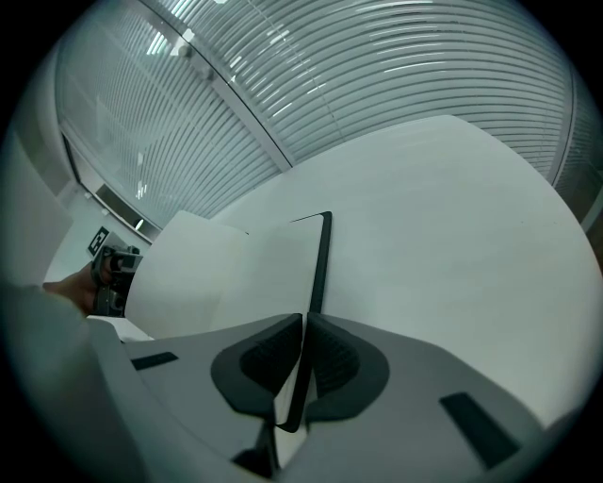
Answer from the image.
Question: Depth reading at the surface at [335, 207], in cm?
Answer: It's 19.6 centimeters away.

Question: How far is the surface at [295, 112] to the surface at [317, 124], in cm?
Answer: Straight line: 6.1 centimeters.

Question: Please report the distance between the lens and the surface at [415, 210]. Answer in cm.
Answer: Estimated at 12.6 centimeters.

Question: Pick the nearer of the surface at [387, 130] and the surface at [317, 124].
Answer: The surface at [387, 130], by the look of it.

